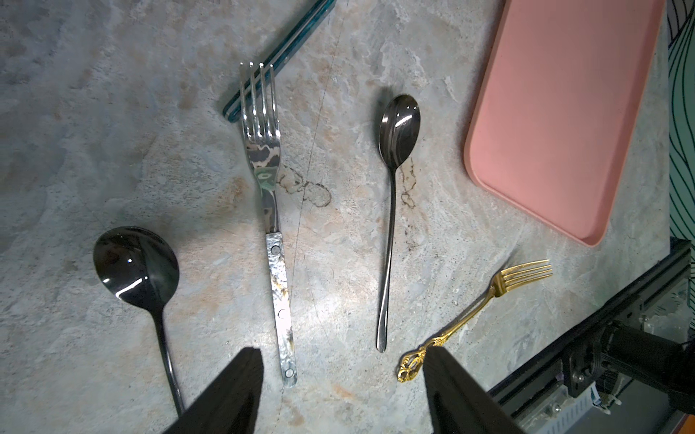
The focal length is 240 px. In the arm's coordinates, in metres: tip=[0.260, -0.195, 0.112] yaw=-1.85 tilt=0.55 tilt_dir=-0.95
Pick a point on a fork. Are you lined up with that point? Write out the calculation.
Fork: pixel (278, 293)
Going straight down, the gripper lands at: (297, 280)
Error right in the image ≈ -0.016 m
Error up in the image ≈ -0.006 m
Image right, in the arm's axes = (cos(yaw), sin(yaw)) = (cos(-1.85), sin(-1.85)) = (-0.276, -0.961)
Image up, in the arm's axes = (-sin(yaw), cos(yaw)) = (0.961, -0.276)
Move = error right × image right + error up × image up = -0.016 × (-0.276, -0.961) + (-0.006) × (0.961, -0.276) = (-0.001, 0.017) m
New position = tip + move = (0.260, -0.195) + (-0.001, 0.017) = (0.259, -0.178) m
Length of the move = √((-0.001)² + 0.017²) = 0.017 m
Lined up (within 0.02 m)? 0.017 < 0.02, so yes
